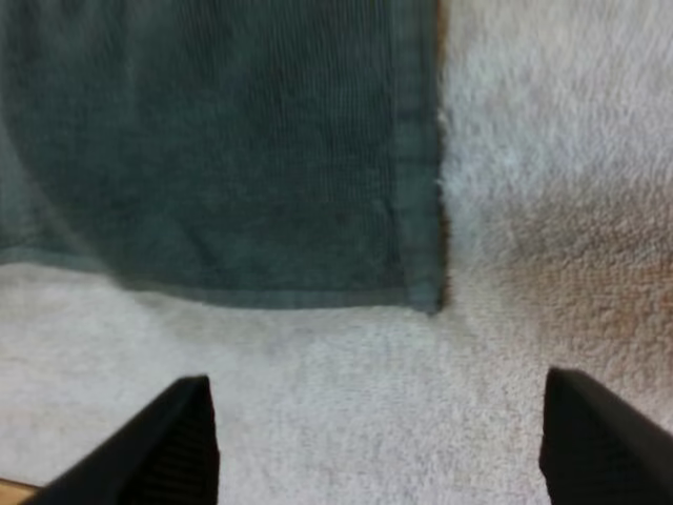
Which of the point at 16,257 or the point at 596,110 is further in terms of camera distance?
the point at 16,257

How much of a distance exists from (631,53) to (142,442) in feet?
0.539

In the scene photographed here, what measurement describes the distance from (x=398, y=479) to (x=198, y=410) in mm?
151

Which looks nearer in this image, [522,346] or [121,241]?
[522,346]

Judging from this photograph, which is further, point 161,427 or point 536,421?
point 536,421

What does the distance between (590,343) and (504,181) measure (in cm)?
5.6

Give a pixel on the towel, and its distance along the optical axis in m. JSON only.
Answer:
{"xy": [209, 146], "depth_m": 0.254}

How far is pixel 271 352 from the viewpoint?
0.258m

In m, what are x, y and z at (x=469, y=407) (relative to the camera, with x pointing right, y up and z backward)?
(0.043, -0.049, -0.219)

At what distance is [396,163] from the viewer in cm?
21.7

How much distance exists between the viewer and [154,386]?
294 mm

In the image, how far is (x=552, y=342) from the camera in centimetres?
20.1

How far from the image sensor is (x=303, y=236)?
241 mm

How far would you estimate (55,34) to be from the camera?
288mm

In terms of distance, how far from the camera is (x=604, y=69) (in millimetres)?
184

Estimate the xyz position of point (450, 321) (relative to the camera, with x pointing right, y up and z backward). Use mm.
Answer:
(36, -20, -217)

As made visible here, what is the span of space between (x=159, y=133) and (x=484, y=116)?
135mm

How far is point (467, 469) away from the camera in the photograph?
8.75 inches
